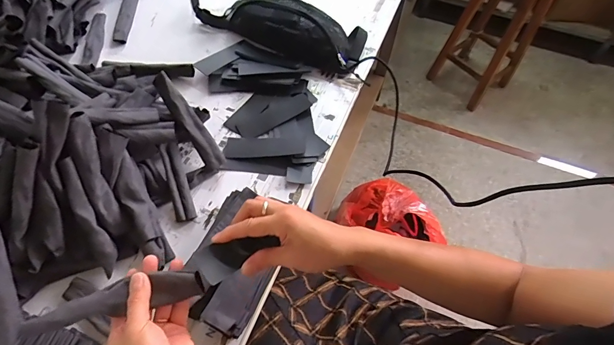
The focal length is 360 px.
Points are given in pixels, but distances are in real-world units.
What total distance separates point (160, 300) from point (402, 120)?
152.5 cm

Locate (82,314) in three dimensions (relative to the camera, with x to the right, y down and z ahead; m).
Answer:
(-0.232, 0.147, 0.374)

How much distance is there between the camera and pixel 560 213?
1.491m

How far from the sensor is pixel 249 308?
50.3cm

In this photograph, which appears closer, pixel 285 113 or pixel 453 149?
pixel 285 113

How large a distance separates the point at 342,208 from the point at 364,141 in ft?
1.510

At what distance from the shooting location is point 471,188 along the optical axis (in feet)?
5.082

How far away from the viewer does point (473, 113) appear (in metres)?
1.738

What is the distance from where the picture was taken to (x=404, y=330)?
1.969 ft

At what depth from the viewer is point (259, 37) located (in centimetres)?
83.1

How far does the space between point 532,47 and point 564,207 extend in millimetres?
880

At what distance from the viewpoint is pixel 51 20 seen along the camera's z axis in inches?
29.91

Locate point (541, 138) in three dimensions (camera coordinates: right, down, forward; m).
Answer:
(1.090, -0.159, 1.688)

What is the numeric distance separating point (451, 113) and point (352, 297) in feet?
4.374

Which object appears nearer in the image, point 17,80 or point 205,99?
point 17,80

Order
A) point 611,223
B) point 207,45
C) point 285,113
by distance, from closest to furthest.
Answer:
point 285,113, point 207,45, point 611,223

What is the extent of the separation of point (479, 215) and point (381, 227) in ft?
1.776

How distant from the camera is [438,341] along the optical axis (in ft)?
1.546

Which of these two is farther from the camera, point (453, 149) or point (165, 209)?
point (453, 149)

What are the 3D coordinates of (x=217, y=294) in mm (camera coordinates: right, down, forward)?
(-122, 166, 494)

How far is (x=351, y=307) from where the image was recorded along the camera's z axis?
26.38 inches

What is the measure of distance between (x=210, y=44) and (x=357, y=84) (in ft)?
1.138

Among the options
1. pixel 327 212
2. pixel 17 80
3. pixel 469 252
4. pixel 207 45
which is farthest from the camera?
pixel 327 212
